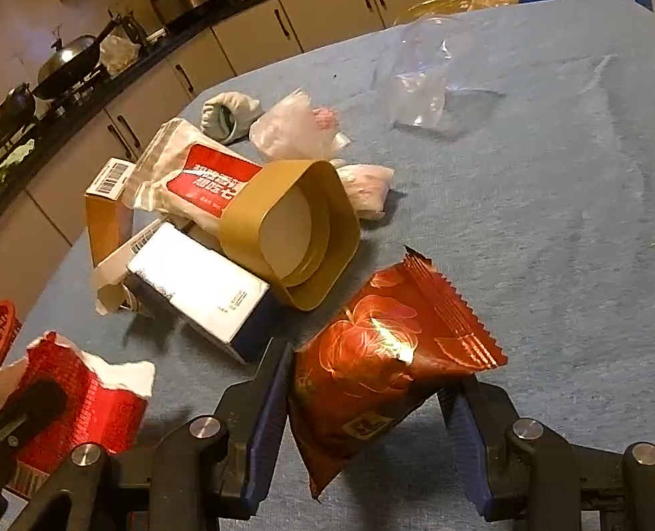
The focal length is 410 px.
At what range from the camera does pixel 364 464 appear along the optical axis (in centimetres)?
14.5

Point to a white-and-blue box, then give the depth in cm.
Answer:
[199,293], 19.0 cm

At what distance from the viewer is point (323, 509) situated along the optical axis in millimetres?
138

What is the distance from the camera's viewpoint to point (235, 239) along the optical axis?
0.614ft

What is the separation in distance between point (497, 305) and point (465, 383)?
8.7 cm

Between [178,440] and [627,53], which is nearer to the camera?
[178,440]

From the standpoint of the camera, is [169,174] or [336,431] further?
[169,174]

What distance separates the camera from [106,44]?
1402mm

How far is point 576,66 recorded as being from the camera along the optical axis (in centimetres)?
27.7

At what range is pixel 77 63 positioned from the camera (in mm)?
1155

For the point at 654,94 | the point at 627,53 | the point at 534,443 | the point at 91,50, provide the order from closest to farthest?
the point at 534,443
the point at 654,94
the point at 627,53
the point at 91,50

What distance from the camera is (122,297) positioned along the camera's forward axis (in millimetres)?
253

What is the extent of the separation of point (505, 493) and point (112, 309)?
0.857ft

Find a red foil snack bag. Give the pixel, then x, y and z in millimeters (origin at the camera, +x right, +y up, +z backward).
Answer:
(383, 370), at (13, -25, -94)

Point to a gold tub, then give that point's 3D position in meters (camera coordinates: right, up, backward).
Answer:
[296,233], at (-0.016, 0.017, -0.214)

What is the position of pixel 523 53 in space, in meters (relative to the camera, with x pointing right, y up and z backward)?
(0.188, 0.206, -0.327)

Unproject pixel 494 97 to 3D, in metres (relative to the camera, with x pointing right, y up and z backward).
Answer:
(0.131, 0.133, -0.287)

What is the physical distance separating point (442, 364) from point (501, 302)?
0.10 meters

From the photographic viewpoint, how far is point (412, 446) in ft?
0.47

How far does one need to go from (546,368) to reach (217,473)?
0.13m
